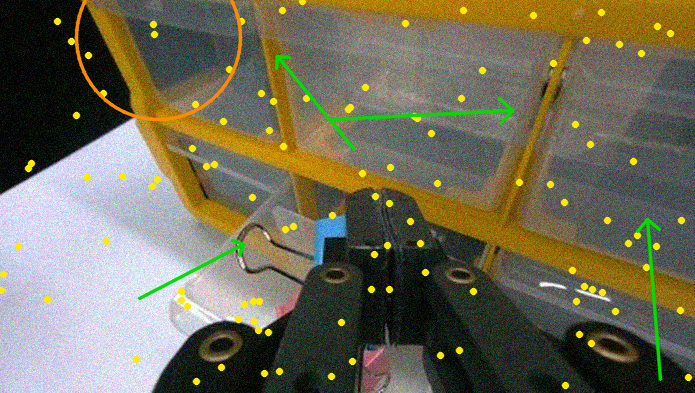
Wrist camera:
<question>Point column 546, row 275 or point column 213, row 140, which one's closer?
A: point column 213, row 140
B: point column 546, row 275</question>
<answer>B: point column 546, row 275</answer>
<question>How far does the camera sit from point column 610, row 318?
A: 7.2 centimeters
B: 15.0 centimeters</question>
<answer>B: 15.0 centimeters</answer>
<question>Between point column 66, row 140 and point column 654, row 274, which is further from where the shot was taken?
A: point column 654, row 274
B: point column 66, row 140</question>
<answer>B: point column 66, row 140</answer>
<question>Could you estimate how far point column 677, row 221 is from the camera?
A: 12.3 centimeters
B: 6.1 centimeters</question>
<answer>A: 12.3 centimeters</answer>
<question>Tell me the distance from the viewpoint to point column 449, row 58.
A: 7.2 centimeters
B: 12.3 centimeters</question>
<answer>B: 12.3 centimeters</answer>
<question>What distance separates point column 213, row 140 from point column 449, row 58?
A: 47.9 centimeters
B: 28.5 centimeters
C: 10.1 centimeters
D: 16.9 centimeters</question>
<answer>D: 16.9 centimeters</answer>
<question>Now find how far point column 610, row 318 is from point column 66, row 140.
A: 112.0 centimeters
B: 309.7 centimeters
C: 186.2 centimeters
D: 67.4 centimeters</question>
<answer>D: 67.4 centimeters</answer>
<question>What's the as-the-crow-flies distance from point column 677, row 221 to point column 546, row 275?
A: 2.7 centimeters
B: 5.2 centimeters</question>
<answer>B: 5.2 centimeters</answer>
